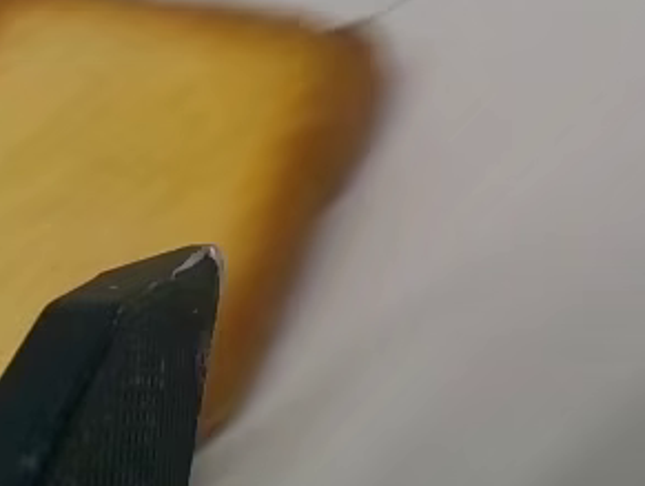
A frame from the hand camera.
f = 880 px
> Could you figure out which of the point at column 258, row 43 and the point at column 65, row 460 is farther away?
the point at column 258, row 43
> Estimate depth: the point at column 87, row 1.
approximately 9.2 inches
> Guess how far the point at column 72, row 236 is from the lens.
approximately 7.6 inches
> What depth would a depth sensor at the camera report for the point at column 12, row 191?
approximately 7.9 inches
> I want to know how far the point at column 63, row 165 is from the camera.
approximately 8.0 inches
